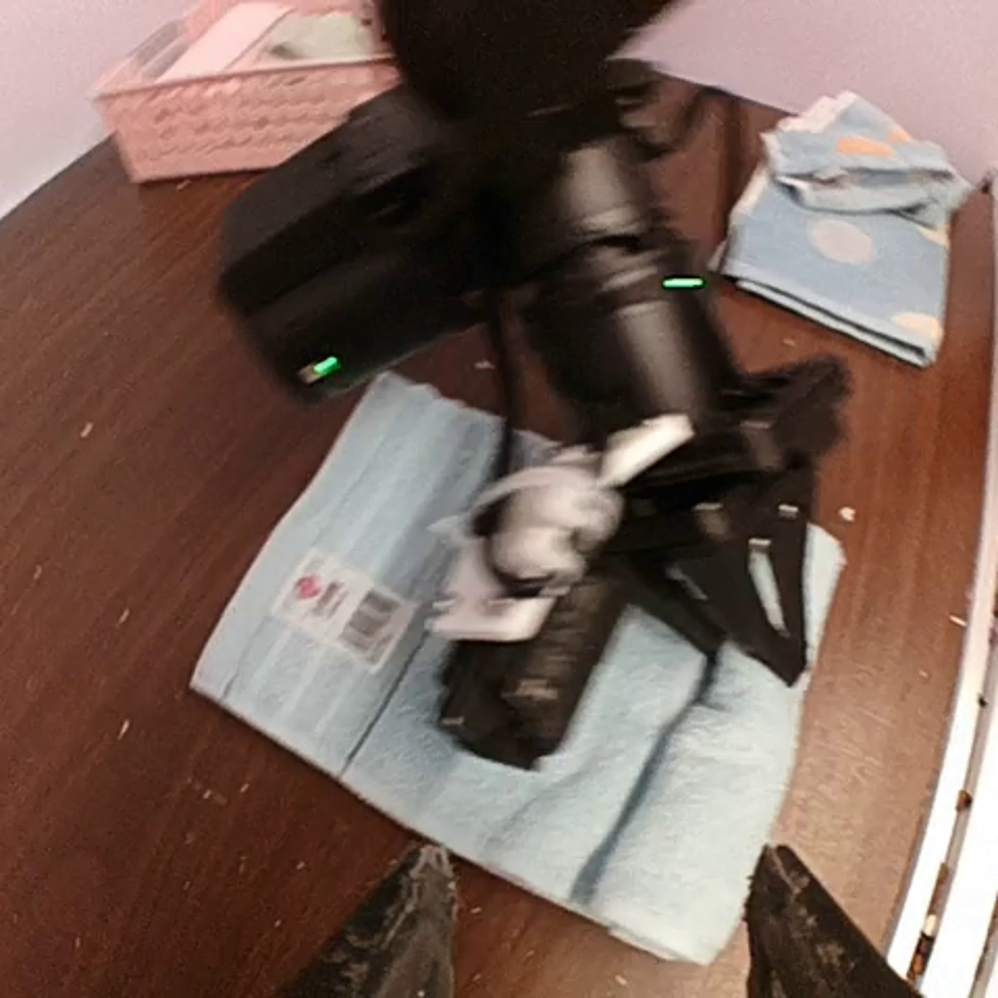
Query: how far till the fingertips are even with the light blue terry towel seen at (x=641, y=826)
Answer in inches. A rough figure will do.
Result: 3 inches
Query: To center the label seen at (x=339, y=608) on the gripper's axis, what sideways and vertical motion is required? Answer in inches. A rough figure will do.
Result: 4 inches to the left, then 2 inches down
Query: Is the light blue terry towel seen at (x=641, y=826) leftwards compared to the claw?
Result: no
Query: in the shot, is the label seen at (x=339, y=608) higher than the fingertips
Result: yes
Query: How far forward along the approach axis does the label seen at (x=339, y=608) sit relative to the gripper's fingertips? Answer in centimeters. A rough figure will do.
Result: 15 centimeters
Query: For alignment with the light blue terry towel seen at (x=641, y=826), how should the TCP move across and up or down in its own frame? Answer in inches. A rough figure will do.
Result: 1 inch to the right, 3 inches down
